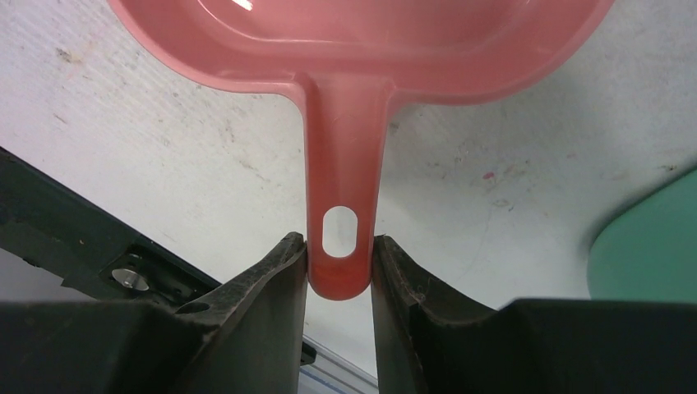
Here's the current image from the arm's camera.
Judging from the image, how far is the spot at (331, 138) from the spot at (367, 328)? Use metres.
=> 0.229
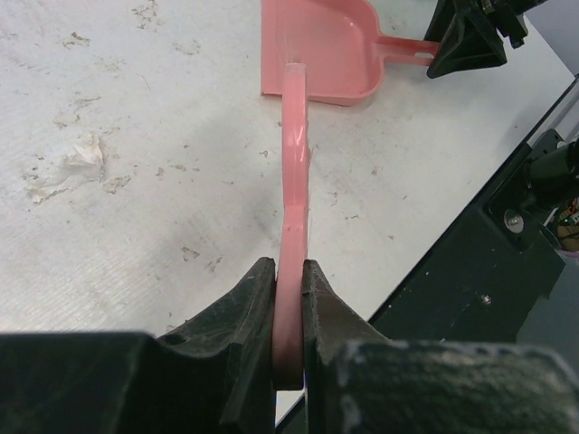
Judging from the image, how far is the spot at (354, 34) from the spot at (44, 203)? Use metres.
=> 0.359
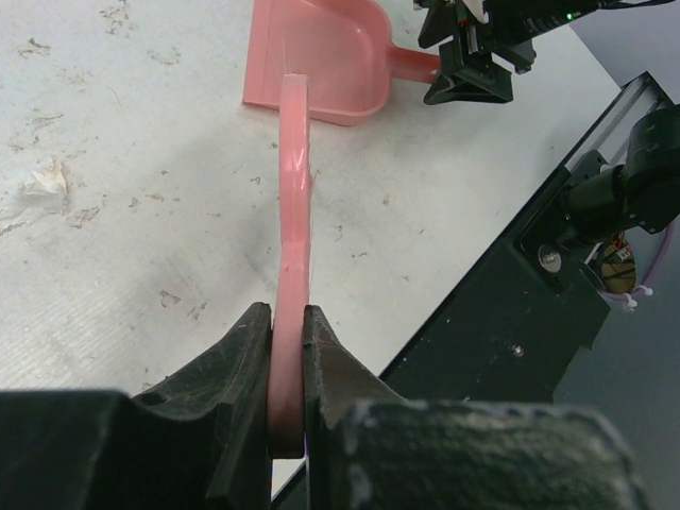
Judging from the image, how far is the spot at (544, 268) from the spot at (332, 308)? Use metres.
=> 0.237
